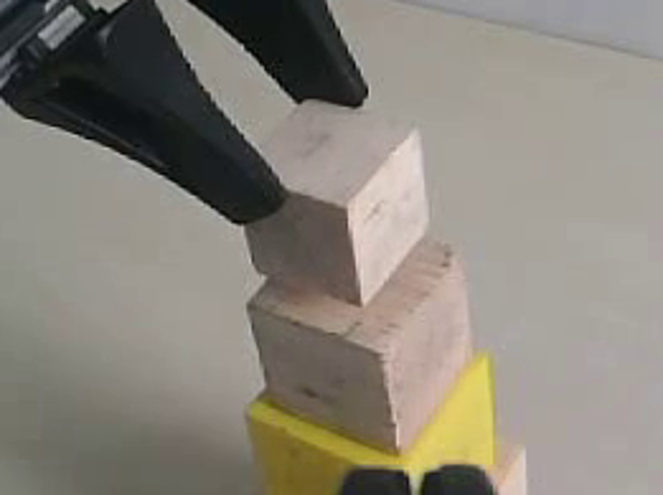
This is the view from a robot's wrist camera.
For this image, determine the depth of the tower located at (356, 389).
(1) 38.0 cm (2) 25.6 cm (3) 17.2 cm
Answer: (1) 38.0 cm
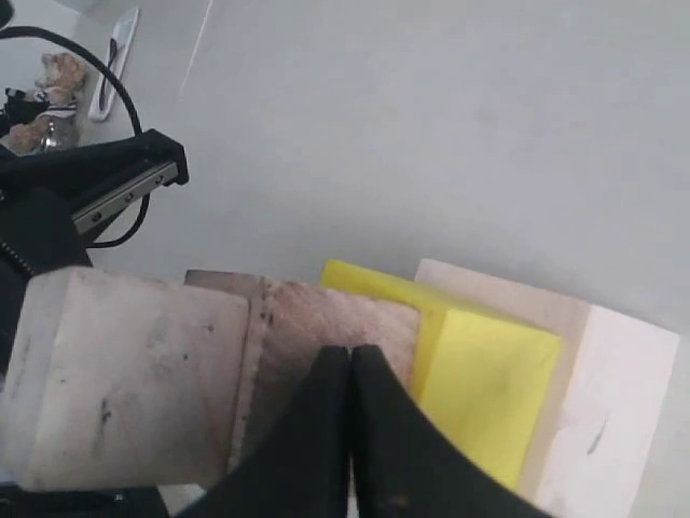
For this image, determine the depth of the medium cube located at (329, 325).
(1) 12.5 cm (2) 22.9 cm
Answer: (1) 12.5 cm
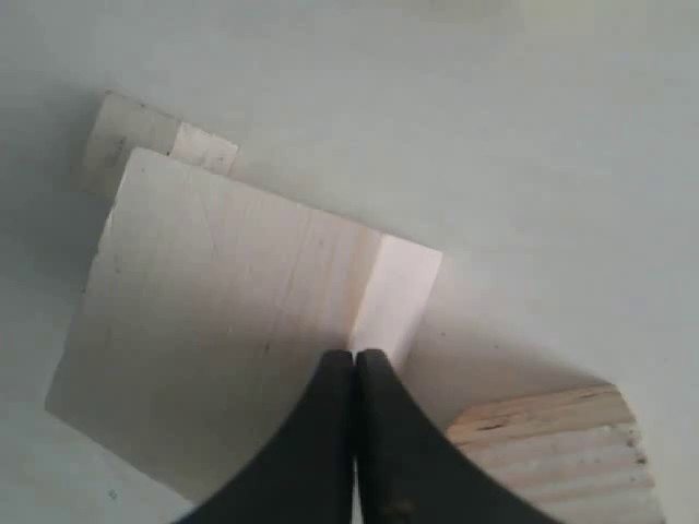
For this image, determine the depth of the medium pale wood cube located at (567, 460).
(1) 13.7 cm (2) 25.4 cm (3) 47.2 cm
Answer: (1) 13.7 cm
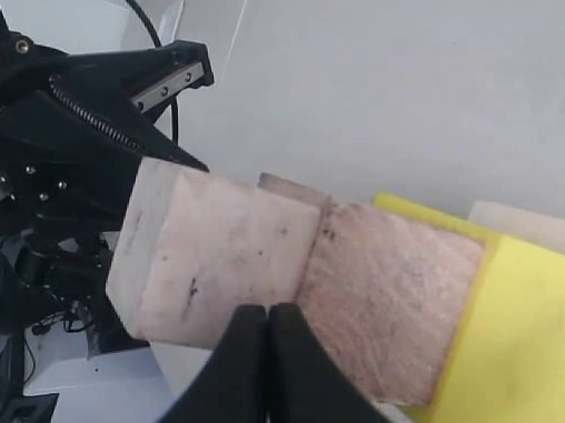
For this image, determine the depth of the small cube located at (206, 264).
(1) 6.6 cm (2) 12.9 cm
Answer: (2) 12.9 cm
